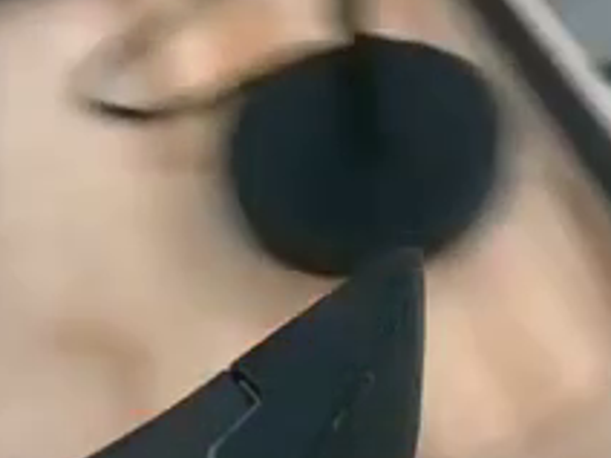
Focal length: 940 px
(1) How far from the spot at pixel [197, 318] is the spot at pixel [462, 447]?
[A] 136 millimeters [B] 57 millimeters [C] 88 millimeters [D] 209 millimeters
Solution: [A] 136 millimeters
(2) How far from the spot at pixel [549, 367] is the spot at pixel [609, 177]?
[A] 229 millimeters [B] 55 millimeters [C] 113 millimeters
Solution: [C] 113 millimeters
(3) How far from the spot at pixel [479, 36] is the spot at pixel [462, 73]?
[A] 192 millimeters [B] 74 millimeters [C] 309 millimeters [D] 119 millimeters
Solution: [B] 74 millimeters
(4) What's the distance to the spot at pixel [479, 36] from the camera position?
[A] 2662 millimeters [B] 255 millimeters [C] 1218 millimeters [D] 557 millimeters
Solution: [D] 557 millimeters
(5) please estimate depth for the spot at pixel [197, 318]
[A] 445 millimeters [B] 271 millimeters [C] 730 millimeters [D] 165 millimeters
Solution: [A] 445 millimeters
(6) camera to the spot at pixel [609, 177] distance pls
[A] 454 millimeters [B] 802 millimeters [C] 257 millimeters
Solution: [A] 454 millimeters
